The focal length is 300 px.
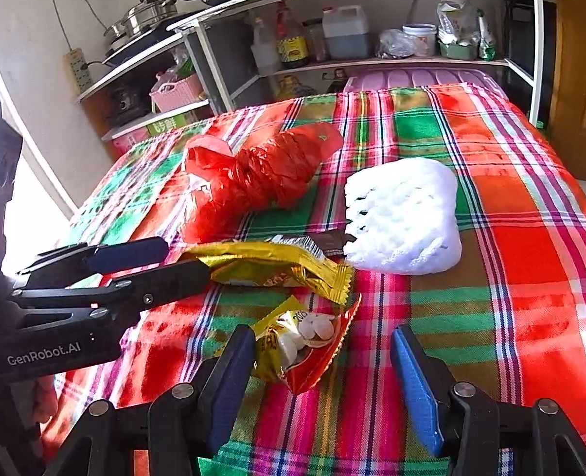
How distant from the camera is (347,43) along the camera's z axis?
925mm

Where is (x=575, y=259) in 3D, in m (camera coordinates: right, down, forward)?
(0.163, 0.009, 0.116)

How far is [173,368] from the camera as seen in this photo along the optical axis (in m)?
0.15

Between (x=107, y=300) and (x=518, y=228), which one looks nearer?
(x=107, y=300)

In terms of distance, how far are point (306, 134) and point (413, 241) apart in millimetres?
114

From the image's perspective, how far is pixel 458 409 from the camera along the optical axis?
0.208ft

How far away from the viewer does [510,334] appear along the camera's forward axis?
4.19 inches

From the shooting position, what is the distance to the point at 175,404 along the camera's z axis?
0.227 ft

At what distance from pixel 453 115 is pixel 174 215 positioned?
28.8 centimetres

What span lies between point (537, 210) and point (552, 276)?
0.06 m

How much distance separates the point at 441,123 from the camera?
0.25m

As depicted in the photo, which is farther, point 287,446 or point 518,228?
point 518,228

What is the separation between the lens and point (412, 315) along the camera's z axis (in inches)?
5.19

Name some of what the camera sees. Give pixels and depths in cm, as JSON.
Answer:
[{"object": "gold wrapper", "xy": [274, 267], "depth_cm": 15.1}]

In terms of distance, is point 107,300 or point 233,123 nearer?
point 107,300

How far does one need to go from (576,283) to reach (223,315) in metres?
0.20

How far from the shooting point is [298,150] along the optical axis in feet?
0.64

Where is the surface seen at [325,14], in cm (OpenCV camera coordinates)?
(9.7, -83.4, 88.2)
